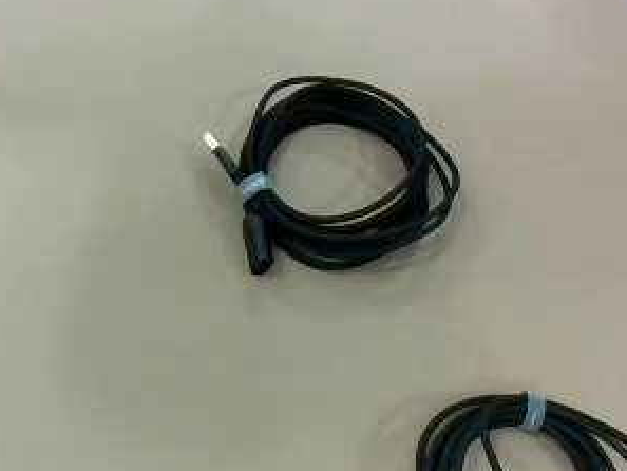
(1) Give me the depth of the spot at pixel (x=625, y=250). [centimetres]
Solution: 47.5 cm.
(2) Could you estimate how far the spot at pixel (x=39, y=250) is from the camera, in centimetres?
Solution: 41.7 cm.
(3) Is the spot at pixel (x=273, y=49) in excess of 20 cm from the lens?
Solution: Yes.
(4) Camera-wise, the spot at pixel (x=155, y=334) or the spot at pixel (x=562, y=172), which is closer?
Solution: The spot at pixel (x=155, y=334).
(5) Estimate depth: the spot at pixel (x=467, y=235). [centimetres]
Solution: 46.1 cm.
